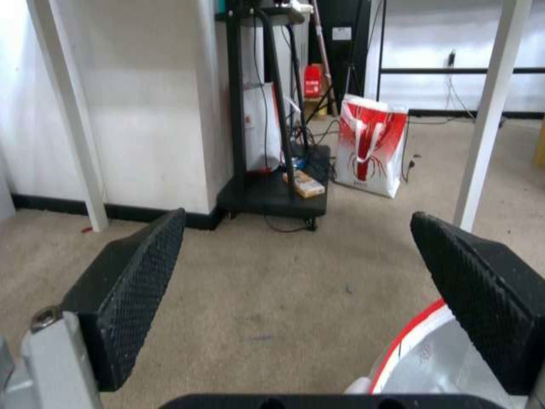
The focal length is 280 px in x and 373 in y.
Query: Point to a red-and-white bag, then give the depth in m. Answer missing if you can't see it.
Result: column 369, row 148, 1.180m
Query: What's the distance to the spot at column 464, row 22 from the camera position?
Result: 2.324m
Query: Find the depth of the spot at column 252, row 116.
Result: 1.072m
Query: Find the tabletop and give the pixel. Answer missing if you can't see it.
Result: missing
